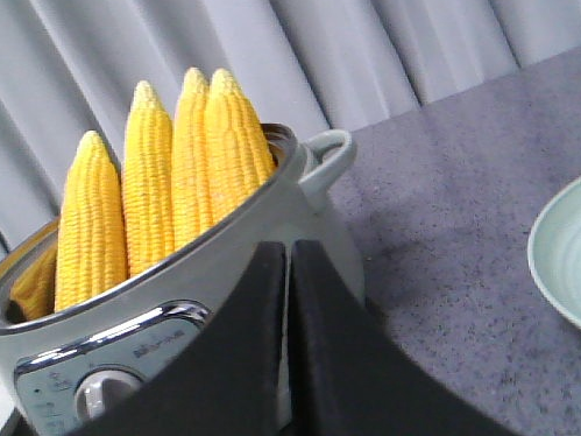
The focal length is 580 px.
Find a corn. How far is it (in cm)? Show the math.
Location: (91, 262)
Endpoints: (59, 220), (122, 223)
Size in pixels = √((122 - 59)² + (223 - 220)²) = 63 px
True size ≈ 4.6 cm
Distance from the camera = focal length · true size / size in pixels = 580 · 4.6 / 63 = 42.3 cm
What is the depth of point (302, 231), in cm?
33.7
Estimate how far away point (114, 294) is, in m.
0.28
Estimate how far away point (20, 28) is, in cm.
82.5
